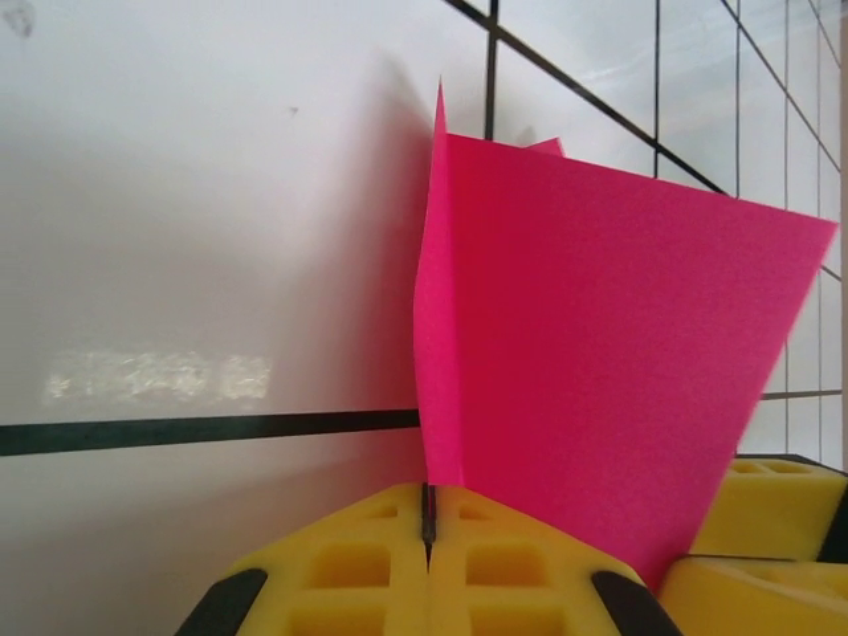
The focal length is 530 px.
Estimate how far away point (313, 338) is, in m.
0.098
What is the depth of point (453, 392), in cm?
11.2
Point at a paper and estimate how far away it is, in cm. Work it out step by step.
Pixel: (604, 312)
Edge pixels: (415, 306), (751, 407)
Apparent size = sqrt((751 - 415)^2 + (407 - 306)^2) = 351 px
Physical size ≈ 7.2 cm
Depth = focal length * physical size / apparent size = 530 * 7.2 / 351 = 10.9 cm
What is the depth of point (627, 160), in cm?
18.6
